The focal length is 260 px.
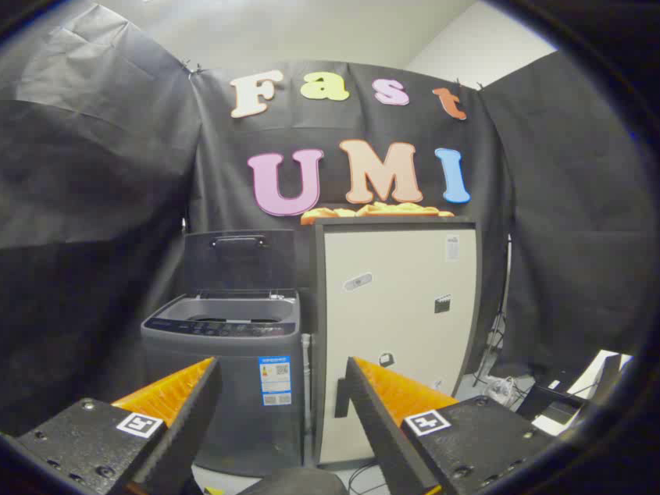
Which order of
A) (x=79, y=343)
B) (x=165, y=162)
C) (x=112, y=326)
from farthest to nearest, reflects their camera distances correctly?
(x=165, y=162)
(x=112, y=326)
(x=79, y=343)

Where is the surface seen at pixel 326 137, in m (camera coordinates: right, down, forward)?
(0.000, -0.521, 0.967)

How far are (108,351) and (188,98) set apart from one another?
114.5 cm

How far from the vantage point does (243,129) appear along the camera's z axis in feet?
3.093

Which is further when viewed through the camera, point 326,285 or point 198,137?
point 198,137

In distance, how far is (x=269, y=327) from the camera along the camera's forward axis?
46.6 centimetres

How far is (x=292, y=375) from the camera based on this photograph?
0.423 meters

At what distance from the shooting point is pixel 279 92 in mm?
967

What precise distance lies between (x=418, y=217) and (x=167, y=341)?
0.548 meters

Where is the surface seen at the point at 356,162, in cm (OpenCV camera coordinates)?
(11.2, -38.1, 94.8)

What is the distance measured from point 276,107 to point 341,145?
36.9 cm

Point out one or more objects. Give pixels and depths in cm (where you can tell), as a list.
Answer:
- crumpled orange-yellow cloth (378, 211)
- pale floor (229, 484)
- dark grey top-loading washing machine (233, 382): 39.2 cm

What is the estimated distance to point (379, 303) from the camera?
0.449 m

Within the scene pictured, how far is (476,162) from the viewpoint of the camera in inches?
40.71

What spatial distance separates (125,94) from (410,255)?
898 millimetres

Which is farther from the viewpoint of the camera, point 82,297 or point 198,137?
point 198,137

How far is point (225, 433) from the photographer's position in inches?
14.57

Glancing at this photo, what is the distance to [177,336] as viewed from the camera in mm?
400
